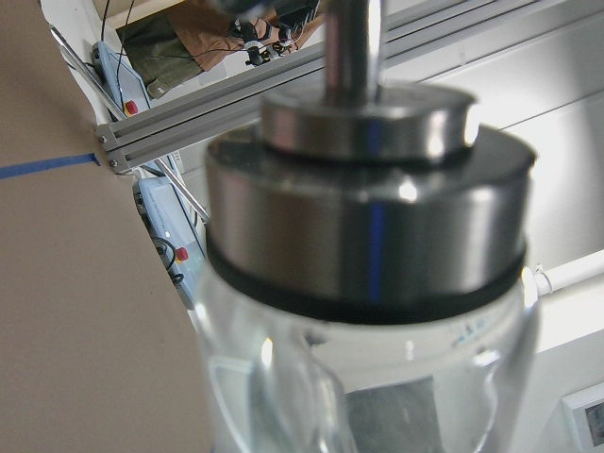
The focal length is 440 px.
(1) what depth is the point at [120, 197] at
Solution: about 0.577 m
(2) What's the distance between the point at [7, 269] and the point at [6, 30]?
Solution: about 0.280 m
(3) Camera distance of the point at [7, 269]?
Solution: about 0.337 m
